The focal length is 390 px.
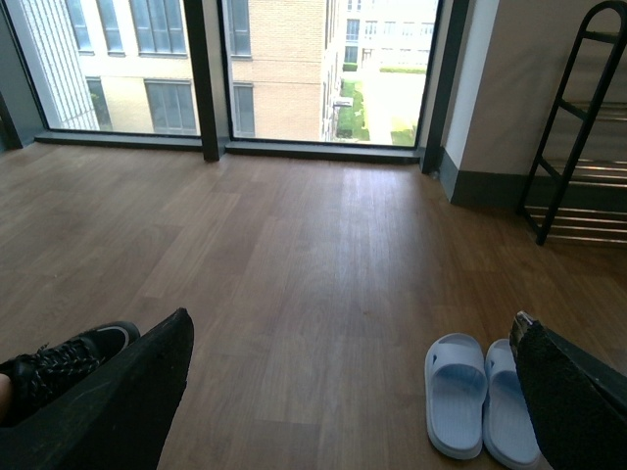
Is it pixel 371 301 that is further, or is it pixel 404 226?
pixel 404 226

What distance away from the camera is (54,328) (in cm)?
6.1

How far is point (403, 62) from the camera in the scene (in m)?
0.134

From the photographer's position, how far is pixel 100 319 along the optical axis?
0.063 metres

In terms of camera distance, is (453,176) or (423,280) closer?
(423,280)

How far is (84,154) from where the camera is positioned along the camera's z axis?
128 millimetres

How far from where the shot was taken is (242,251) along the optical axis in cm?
8.2

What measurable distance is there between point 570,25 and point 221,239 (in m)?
0.084

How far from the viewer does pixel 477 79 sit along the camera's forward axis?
0.290 ft

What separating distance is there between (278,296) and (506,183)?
2.59 inches

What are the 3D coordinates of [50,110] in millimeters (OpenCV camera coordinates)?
(-95, -47, 140)

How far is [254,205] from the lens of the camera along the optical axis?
0.099m

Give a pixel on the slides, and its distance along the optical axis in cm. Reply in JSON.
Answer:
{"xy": [458, 394], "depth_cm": 5.0}

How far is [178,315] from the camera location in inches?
0.45

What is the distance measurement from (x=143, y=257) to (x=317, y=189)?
0.161 feet

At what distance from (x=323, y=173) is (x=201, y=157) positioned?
0.137 feet

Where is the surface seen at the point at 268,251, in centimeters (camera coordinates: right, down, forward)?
(-0.9, 0.2, 8.2)

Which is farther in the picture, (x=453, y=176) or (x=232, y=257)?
(x=453, y=176)
